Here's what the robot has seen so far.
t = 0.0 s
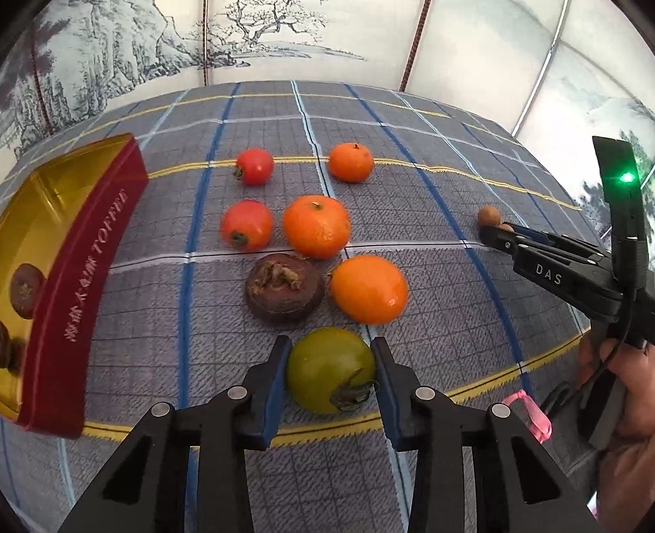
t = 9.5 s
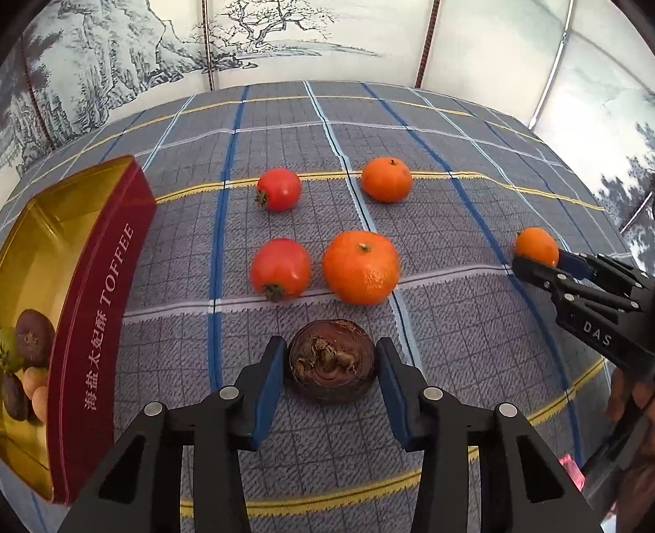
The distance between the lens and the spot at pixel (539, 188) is 25.6 centimetres.
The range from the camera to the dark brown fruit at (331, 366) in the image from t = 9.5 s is 9.9 centimetres.
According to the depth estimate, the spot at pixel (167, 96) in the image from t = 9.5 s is 41.9 centimetres from the camera.
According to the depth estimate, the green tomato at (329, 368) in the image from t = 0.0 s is 9.5 centimetres from the camera.
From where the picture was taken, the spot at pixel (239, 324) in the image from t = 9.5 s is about 13.3 centimetres away.
